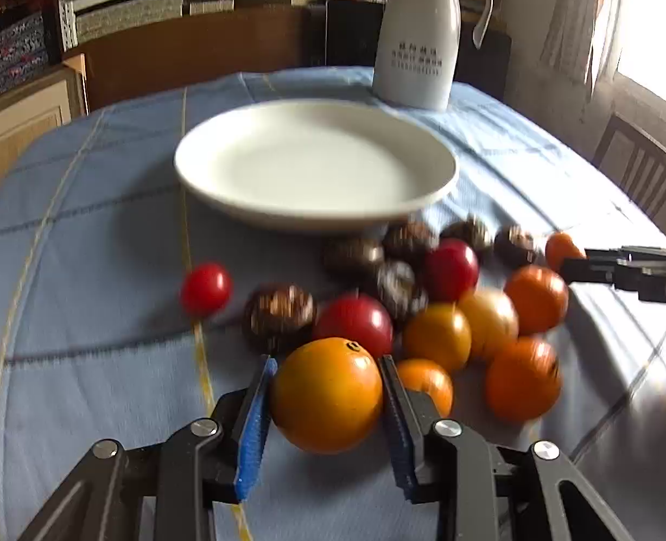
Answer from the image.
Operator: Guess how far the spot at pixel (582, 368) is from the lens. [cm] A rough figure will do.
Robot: 18 cm
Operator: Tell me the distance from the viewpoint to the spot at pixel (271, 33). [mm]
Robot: 962 mm
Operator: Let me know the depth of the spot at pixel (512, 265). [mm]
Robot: 242 mm
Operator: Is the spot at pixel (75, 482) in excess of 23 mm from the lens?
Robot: yes
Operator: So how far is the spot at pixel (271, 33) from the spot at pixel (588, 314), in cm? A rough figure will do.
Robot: 123 cm
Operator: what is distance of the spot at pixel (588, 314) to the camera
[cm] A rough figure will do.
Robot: 21 cm
